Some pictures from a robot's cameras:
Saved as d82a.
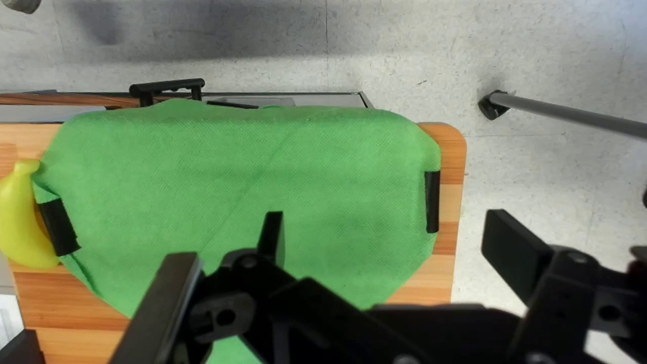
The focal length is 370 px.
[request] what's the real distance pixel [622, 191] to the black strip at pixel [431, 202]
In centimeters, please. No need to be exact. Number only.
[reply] 94
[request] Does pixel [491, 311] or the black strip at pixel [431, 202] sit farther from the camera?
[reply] black strip at pixel [431, 202]
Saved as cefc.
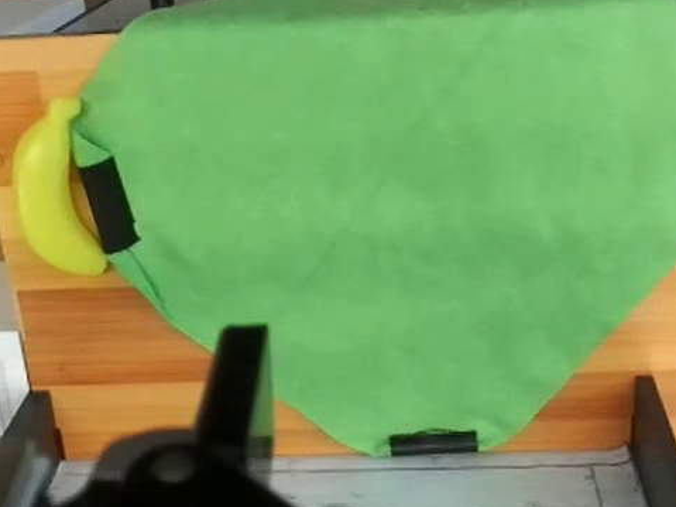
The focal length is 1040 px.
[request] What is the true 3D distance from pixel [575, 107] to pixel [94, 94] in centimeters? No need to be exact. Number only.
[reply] 25
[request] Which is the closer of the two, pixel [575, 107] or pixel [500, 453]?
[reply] pixel [575, 107]
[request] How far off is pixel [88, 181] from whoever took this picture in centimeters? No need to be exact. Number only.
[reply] 54
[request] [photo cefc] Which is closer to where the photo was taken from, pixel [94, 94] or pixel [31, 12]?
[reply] pixel [94, 94]
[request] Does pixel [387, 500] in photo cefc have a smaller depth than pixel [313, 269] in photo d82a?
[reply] nope
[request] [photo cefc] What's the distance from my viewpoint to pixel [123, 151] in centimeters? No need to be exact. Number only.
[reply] 54
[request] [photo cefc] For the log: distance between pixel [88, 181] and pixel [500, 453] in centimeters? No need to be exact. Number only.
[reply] 28
